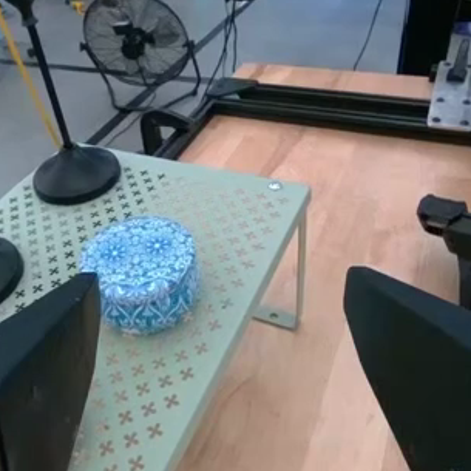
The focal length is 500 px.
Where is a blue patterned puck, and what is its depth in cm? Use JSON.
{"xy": [144, 272], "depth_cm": 25.1}
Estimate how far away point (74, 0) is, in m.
4.142
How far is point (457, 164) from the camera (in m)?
0.567
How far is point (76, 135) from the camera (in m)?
2.475
